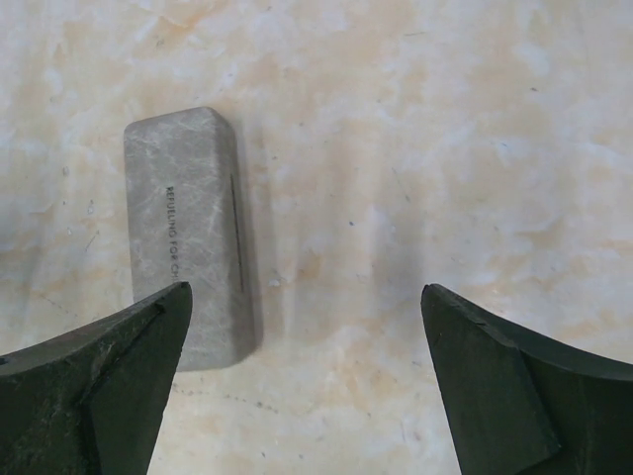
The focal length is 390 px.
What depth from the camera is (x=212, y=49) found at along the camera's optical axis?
0.915 ft

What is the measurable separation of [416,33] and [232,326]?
21.7 cm

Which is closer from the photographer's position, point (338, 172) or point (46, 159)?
point (338, 172)

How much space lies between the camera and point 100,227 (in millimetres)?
285

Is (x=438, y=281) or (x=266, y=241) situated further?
(x=266, y=241)

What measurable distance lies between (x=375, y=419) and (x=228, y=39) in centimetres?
27.5

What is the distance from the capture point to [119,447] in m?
0.095

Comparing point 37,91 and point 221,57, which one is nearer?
point 221,57

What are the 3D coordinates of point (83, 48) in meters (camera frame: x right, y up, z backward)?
(-0.184, 0.152, -0.303)

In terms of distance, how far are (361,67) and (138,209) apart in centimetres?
17.0

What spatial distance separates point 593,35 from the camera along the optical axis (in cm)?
22.8

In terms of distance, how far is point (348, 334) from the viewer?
24.1 centimetres

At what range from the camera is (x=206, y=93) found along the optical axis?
0.277 metres

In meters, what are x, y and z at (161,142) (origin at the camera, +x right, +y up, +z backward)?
(-0.097, 0.062, -0.241)

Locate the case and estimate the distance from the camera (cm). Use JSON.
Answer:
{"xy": [188, 237], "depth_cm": 23.2}

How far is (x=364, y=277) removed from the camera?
0.242 metres

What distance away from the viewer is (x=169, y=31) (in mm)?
288

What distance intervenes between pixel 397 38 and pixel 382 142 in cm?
7.1
